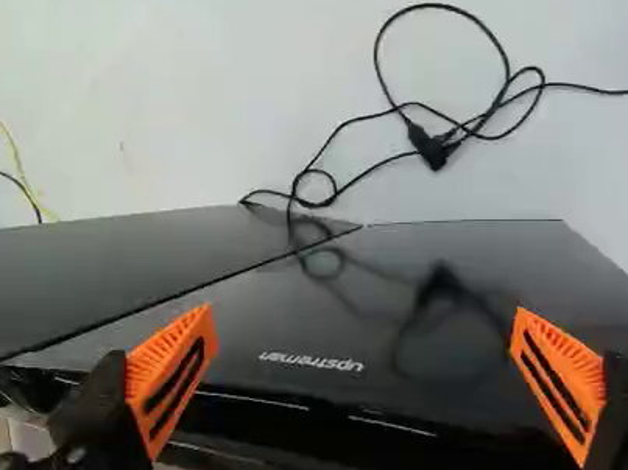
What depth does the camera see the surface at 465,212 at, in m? 0.874 metres.
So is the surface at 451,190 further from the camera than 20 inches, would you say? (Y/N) Y.
